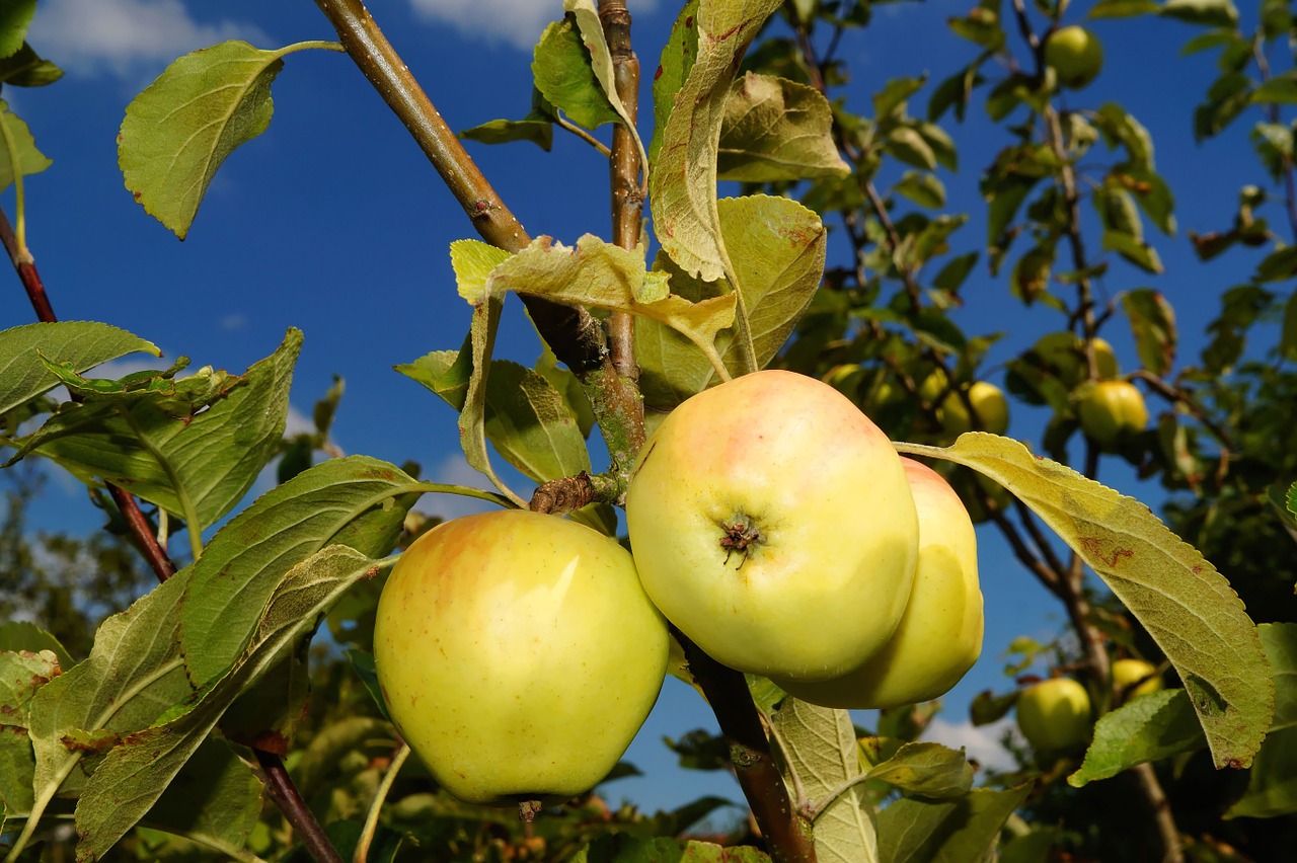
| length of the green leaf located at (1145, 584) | 9 cm |
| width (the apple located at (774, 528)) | 7 cm |
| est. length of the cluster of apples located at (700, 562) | 13 cm |
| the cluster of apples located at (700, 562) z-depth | 30 cm |
